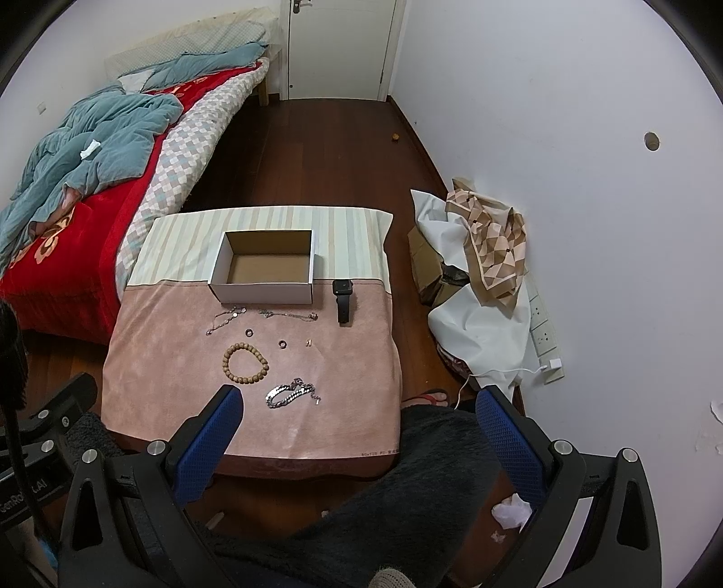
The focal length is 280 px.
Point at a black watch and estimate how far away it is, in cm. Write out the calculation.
Position in the image: (343, 300)
Edges: (342, 279), (345, 323)
Size in the image = √((345 − 342)² + (323 − 279)²) = 44 px
Physical size ≈ 7.3 cm
Distance from the camera = focal length × physical size / size in the image = 280 × 7.3 / 44 = 46.5 cm
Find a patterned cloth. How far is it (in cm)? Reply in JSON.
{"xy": [492, 253], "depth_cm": 77.8}
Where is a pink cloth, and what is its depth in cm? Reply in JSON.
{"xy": [158, 362], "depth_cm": 39.1}
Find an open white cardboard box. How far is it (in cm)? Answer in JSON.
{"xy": [264, 266], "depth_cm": 50.4}
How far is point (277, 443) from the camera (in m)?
0.37
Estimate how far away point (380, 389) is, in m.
0.43
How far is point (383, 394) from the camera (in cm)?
42.4
